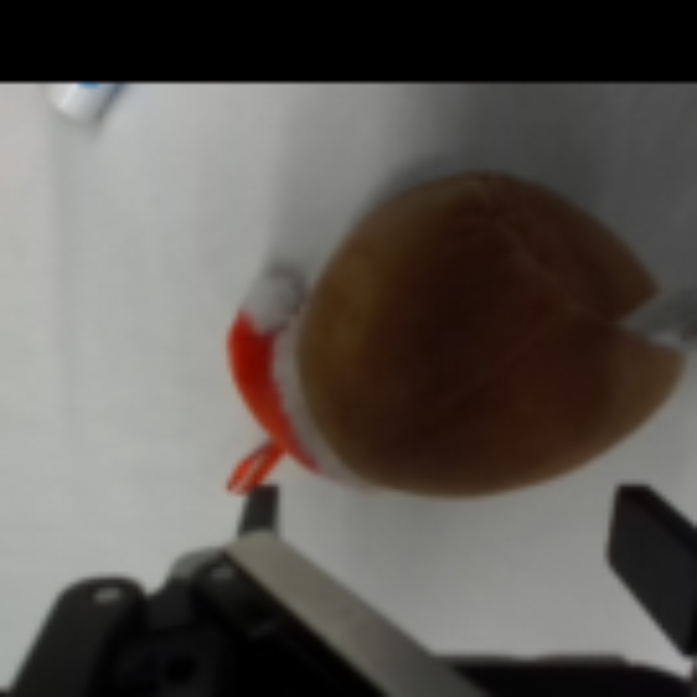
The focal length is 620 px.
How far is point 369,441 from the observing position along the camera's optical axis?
0.166 m

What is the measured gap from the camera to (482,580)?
0.865 ft

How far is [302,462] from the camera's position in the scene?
0.206 metres

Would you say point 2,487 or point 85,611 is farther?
point 2,487

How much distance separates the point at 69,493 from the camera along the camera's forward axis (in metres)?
0.271

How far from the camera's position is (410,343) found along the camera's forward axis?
156 millimetres

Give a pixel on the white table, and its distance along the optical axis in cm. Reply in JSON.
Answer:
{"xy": [28, 400], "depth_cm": 26.0}

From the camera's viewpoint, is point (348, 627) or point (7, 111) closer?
point (348, 627)

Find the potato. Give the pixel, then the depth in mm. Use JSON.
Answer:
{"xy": [472, 333], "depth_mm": 152}

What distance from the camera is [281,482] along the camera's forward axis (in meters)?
0.259

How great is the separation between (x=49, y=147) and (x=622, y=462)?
245mm

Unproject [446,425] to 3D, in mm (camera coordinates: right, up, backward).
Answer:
(24, -20, -157)

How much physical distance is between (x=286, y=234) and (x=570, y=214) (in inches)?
3.95

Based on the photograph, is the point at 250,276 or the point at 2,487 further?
the point at 2,487

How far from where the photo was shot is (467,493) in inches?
6.75

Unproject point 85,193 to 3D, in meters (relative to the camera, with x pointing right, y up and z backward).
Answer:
(-0.098, 0.057, -0.235)

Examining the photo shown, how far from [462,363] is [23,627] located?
27.4 centimetres

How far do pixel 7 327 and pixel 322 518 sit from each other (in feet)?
0.501

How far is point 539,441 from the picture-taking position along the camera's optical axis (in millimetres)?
157
